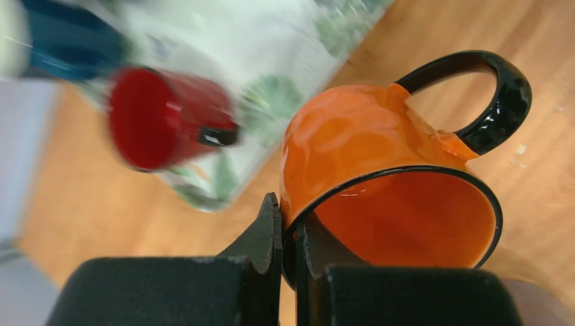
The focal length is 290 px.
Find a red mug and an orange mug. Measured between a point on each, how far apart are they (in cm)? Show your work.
Red mug: at (170, 118), depth ≈ 31.5 cm
Orange mug: at (340, 149), depth ≈ 10.6 cm
Gap across the image ≈ 15.6 cm
Depth gap = 31.5 - 10.6 = 20.9 cm
Total distance = √(gap across the image² + depth gap²) = √(15.6² + 20.9²) = 26.1 cm
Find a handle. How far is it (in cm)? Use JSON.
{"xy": [487, 132], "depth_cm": 8.7}
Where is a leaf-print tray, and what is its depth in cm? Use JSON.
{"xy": [276, 43], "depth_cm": 28.3}
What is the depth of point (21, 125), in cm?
41.7
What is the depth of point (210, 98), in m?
0.273
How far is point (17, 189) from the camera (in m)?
0.467
